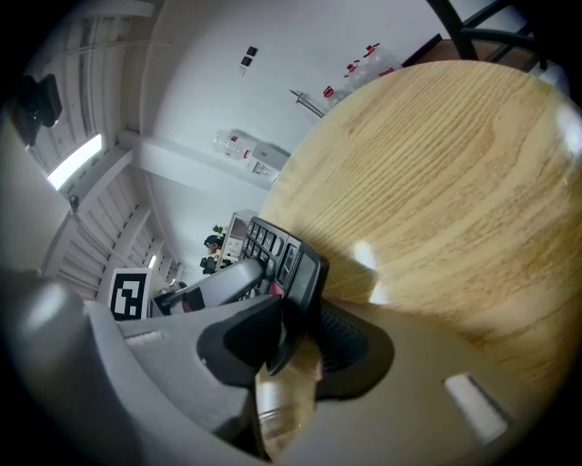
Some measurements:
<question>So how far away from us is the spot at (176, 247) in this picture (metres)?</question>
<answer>approximately 3.48 m</answer>
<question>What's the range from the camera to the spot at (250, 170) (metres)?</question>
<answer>approximately 1.50 m</answer>
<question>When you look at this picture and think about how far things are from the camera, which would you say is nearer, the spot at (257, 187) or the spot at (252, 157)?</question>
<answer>the spot at (252, 157)</answer>
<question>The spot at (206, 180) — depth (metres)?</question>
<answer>approximately 1.64 m</answer>
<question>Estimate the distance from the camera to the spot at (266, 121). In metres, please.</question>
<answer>approximately 1.26 m</answer>
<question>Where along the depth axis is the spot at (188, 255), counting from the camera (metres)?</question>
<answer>approximately 3.91 m</answer>
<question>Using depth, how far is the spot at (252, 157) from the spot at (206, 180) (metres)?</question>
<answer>approximately 0.84 m</answer>
